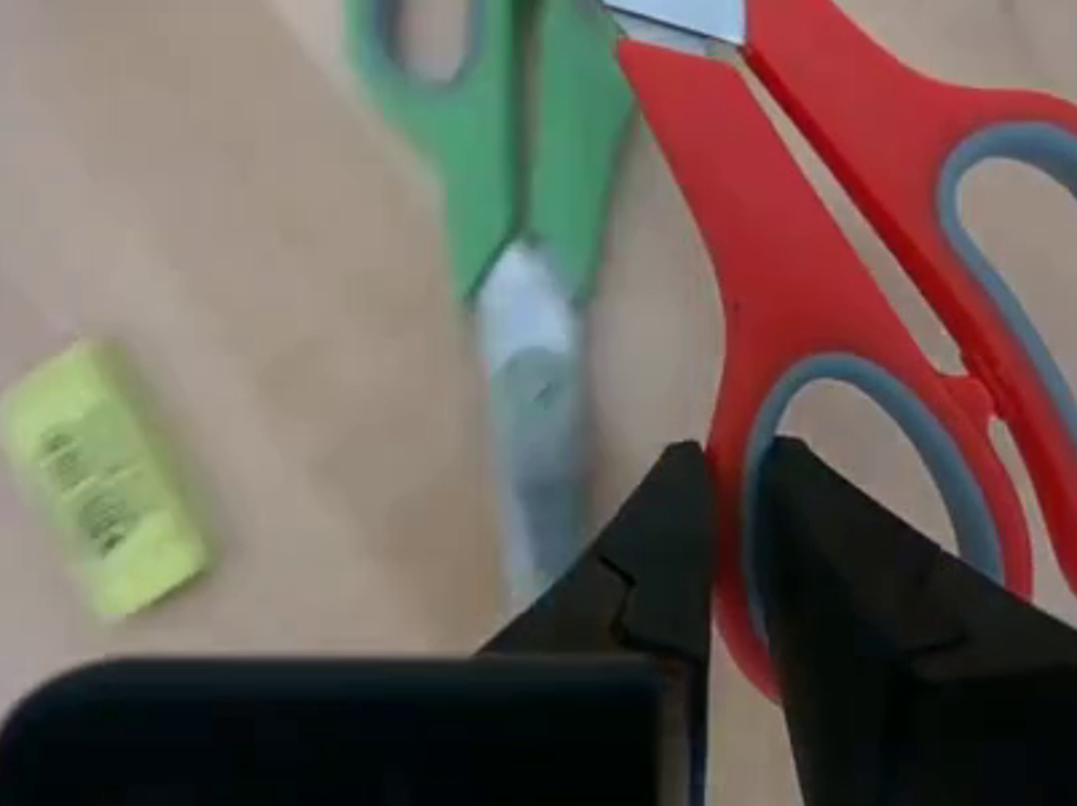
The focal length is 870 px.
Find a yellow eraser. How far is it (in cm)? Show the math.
Location: (103, 472)
Edge pixels: (42, 362), (163, 597)
Size in pixels = sqrt((163 - 42)^2 + (597 - 362)^2) = 264 px
Physical size ≈ 4.9 cm
Depth = focal length * physical size / size in pixels = 870 * 4.9 / 264 = 16.1 cm
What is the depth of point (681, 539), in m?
0.077
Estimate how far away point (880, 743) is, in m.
0.061
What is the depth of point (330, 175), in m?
0.162
